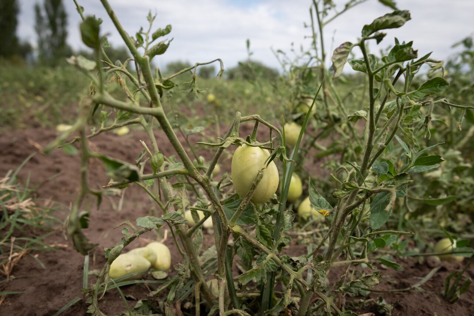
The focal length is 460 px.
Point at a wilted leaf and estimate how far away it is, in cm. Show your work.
Location: (430, 88)
Edges: (411, 96), (447, 81)
Apparent size = √((447 - 411)² + (96 - 81)²) = 39 px
True size ≈ 4.0 cm
Depth = focal length × true size / apparent size = 460 × 4.0 / 39 = 47.2 cm
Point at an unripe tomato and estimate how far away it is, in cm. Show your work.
Location: (250, 170)
Edges: (240, 145), (267, 200)
Apparent size = √((267 - 240)² + (200 - 145)²) = 61 px
True size ≈ 6.7 cm
Depth = focal length × true size / apparent size = 460 × 6.7 / 61 = 50.5 cm
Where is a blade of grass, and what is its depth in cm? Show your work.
Location: (283, 206)
Edges: (262, 314), (323, 81)
Apparent size = √((323 - 262)² + (314 - 81)²) = 241 px
True size ≈ 29.6 cm
Depth = focal length × true size / apparent size = 460 × 29.6 / 241 = 56.5 cm
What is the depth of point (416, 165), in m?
0.495
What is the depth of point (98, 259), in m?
0.778
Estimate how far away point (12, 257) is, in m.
0.802
